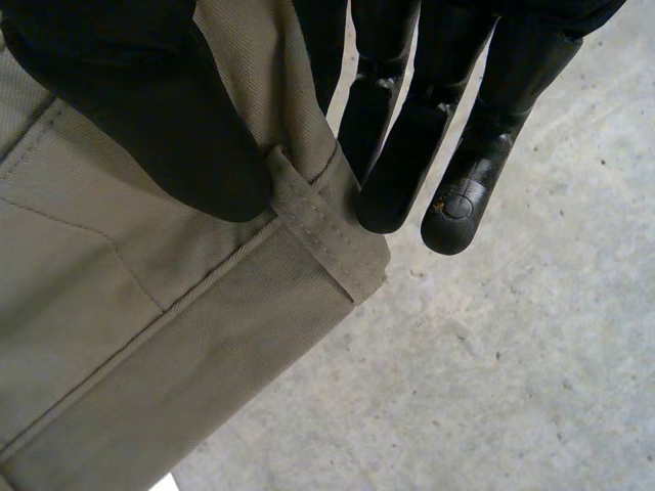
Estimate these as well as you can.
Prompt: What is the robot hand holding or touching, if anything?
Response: The black hand is touching a khaki garment near its belt loop.

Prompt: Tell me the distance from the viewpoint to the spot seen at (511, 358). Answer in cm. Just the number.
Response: 66.4

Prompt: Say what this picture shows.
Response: A black robotic hand is at the waistband of a khaki garment, with a speckled grey surface behind it.

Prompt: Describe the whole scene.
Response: A black robotic hand reaches in from the top, with its thumb over a khaki garment and its other fingers spread to the right. The garment has visible stitching, a waistband and a belt loop, and fills much of the left side. Behind it is a pale grey, speckled surface that looks like concrete, and a small bit of something white shows at the bottom edge.

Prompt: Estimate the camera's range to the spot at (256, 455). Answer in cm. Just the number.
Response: 70.5

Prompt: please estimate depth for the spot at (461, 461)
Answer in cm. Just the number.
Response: 64.3

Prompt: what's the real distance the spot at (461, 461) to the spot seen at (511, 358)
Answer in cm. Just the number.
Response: 18.5

